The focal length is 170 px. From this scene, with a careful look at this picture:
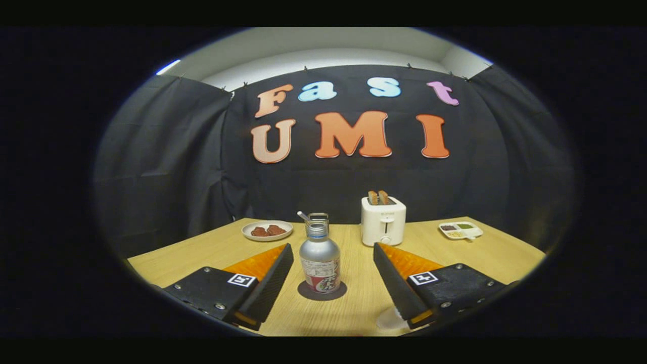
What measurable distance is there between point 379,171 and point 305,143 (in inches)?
16.81

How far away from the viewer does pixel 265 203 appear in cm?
99.5

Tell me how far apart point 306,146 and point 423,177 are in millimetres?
641

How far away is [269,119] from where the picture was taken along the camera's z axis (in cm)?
90.2

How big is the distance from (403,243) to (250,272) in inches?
20.15

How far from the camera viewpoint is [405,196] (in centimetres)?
76.8

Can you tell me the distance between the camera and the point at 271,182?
95.5 centimetres

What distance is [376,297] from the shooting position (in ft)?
0.820

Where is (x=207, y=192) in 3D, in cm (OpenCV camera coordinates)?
(-82.7, 2.9, 93.3)

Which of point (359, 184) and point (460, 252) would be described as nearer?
point (460, 252)

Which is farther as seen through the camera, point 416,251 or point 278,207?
point 278,207

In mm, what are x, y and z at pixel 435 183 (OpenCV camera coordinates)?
(553, -32, 713)

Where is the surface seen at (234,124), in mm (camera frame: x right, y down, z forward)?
(-668, -537, 982)

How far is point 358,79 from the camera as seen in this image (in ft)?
2.403

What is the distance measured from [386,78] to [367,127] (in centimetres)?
39.6

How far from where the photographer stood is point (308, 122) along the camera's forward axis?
0.838 metres

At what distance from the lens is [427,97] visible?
0.646 m

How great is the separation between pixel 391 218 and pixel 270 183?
2.482 feet

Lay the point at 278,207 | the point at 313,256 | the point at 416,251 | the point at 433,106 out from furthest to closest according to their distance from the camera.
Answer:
the point at 278,207
the point at 433,106
the point at 416,251
the point at 313,256

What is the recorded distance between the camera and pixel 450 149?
0.665 m

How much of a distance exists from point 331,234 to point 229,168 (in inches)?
35.30

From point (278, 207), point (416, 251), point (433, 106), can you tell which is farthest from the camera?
point (278, 207)

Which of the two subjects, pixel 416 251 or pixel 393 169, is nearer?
pixel 416 251
